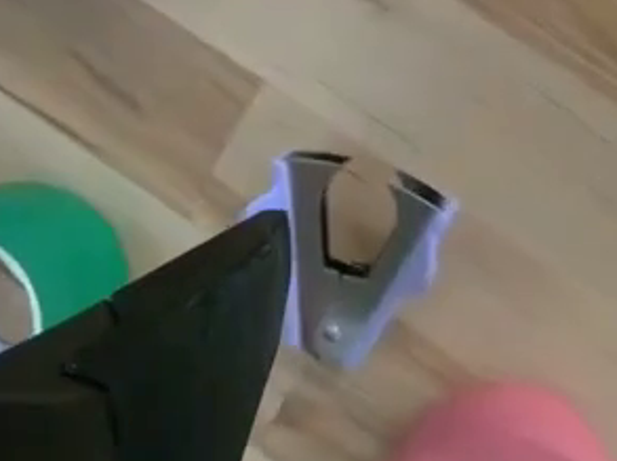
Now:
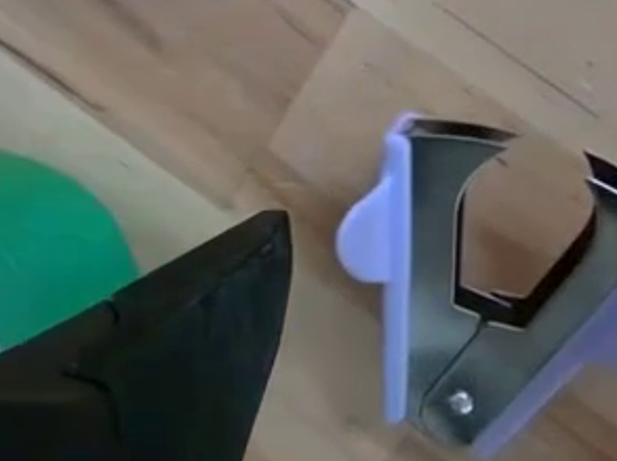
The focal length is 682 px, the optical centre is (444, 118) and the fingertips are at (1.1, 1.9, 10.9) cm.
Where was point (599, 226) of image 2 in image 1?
[397, 209]
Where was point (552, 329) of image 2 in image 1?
[381, 277]
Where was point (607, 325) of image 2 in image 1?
[409, 271]
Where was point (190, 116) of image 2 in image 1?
[160, 154]
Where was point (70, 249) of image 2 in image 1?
[84, 242]
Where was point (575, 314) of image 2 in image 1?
[392, 267]
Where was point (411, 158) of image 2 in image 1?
[289, 175]
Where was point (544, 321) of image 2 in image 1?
[375, 272]
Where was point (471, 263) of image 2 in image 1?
[334, 240]
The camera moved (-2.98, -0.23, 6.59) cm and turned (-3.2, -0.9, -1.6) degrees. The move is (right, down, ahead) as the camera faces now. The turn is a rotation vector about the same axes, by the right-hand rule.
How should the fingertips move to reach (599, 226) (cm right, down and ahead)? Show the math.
Same point in image 1: (397, 209)
Lens distortion: small
With the camera's turn undone = (397, 209) rotated by (3.2, 0.9, 1.6) degrees = (406, 169)
Shift in x = 406 − 599 = -193 px
Pixels from centre = 406 − 444 = -38 px
Depth = (focal length × move right − pixels from centre × move ahead) / shift = (682 × (-2.98) − (-38) × 6.59) / (-193) = (-2032.36 − (-250.42)) / (-193) = -1781.94 / (-193) = 9.2 cm
Right of the camera = (x − centre x) × depth / focal length = (599 − 444) × 9.2 / 682 = 2.1 cm
Down from the camera = (y − centre y) × depth / focal length = (226 − 118) × 9.2 / 682 = 1.5 cm
From the fingertips = (right, down, depth) − fingertips = (2.1, 1.5, 9.2) − (1.1, 1.9, 10.9) = (1.0, -0.4, -1.7) cm
Would closing now pinch that exact spot? yes
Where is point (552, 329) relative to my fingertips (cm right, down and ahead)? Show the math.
Same point in image 1: (381, 277)
Lens distortion: small
With the camera's turn undone = (381, 277) rotated by (3.2, 0.9, 1.6) degrees = (389, 235)
Shift in x = 389 − 552 = -163 px
Pixels from centre = 389 − 444 = -55 px
Depth = (focal length × move right − pixels from centre × move ahead) / shift = (682 × (-2.98) − (-55) × 6.59) / (-163) = (-2032.36 − (-362.45)) / (-163) = -1669.91 / (-163) = 10.2 cm
Right of the camera = (x − centre x) × depth / focal length = (552 − 444) × 10.2 / 682 = 1.6 cm
Down from the camera = (y − centre y) × depth / focal length = (329 − 118) × 10.2 / 682 = 3.2 cm
From the fingertips = (right, down, depth) − fingertips = (1.6, 3.2, 10.2) − (1.1, 1.9, 10.9) = (0.5, 1.3, -0.7) cm
Would closing now pinch that exact spot? yes
